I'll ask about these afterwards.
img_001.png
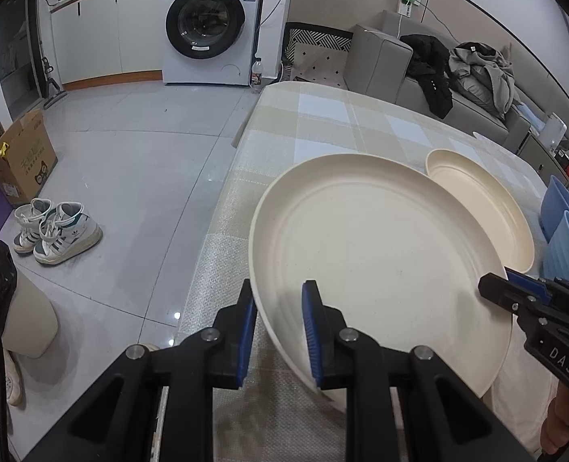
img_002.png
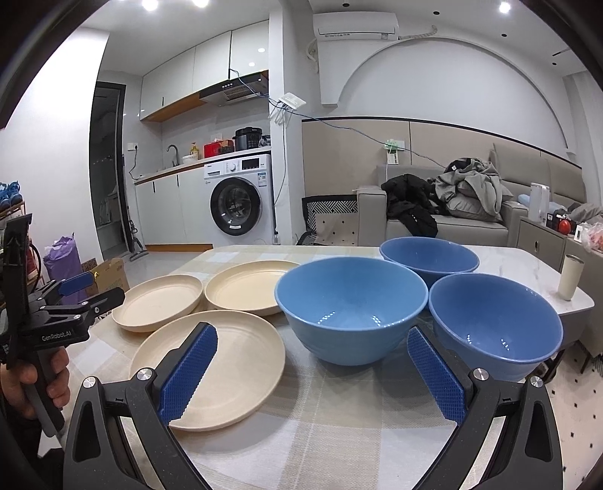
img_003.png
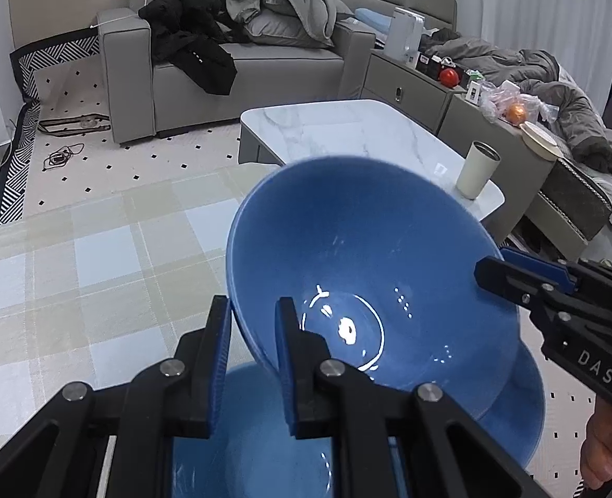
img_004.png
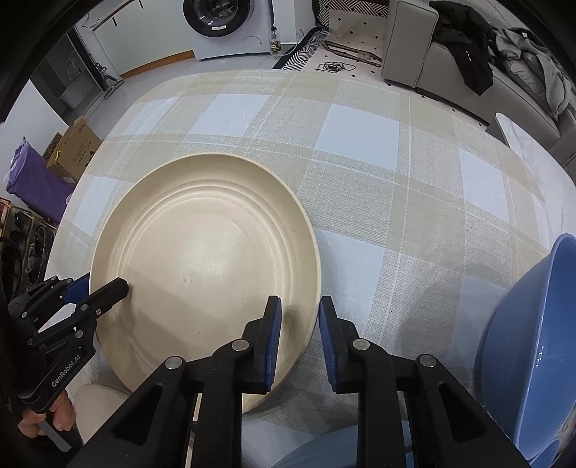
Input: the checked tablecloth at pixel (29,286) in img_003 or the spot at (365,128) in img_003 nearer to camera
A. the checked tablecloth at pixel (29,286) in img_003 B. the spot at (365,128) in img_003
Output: A
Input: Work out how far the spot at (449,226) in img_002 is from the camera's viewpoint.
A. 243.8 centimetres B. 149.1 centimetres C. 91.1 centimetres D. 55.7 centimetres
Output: B
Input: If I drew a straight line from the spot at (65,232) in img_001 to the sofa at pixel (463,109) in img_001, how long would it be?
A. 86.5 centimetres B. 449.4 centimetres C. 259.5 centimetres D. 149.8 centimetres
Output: C
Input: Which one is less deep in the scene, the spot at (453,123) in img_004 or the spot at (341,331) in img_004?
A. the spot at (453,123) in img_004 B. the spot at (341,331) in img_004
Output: B
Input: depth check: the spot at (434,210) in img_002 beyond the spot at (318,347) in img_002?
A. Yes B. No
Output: A
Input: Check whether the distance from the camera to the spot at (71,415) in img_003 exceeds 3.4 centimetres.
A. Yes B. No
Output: A
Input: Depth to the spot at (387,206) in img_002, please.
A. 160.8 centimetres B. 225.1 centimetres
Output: A
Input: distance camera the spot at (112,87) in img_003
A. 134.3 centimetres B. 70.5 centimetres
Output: A
